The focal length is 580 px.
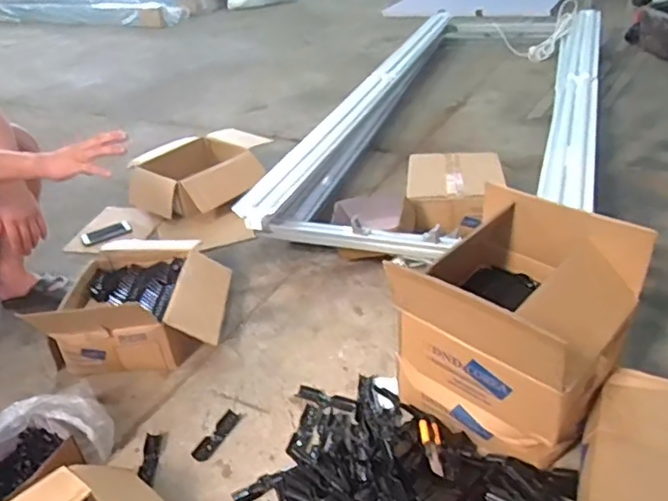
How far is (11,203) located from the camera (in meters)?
1.259

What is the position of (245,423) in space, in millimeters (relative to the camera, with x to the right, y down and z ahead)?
(-181, 354, 1180)

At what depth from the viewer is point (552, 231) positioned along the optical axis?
1.040 m

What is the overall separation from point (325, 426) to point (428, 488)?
0.253m

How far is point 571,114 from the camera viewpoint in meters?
1.873

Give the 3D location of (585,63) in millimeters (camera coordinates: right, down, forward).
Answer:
(951, -710, 2262)

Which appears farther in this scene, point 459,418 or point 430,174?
point 430,174

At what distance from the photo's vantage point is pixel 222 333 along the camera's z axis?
138.2cm

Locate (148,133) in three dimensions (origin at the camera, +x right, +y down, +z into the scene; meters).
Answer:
(-0.862, -0.544, 2.654)

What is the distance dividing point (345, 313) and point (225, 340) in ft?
0.987

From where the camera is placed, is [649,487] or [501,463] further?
[501,463]

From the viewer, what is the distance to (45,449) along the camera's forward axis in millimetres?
1095

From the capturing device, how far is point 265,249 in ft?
5.687

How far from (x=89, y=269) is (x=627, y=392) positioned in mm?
1274

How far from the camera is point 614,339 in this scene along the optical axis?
103.3 centimetres

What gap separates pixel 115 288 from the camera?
1.437 m

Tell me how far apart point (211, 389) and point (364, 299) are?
1.470ft

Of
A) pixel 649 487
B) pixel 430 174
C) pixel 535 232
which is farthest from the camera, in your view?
pixel 430 174

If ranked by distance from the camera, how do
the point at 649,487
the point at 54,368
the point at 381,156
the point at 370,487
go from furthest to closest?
the point at 381,156, the point at 54,368, the point at 370,487, the point at 649,487

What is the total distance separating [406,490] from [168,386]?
593 millimetres

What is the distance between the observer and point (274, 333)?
1.409 meters

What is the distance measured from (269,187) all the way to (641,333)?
0.937 metres
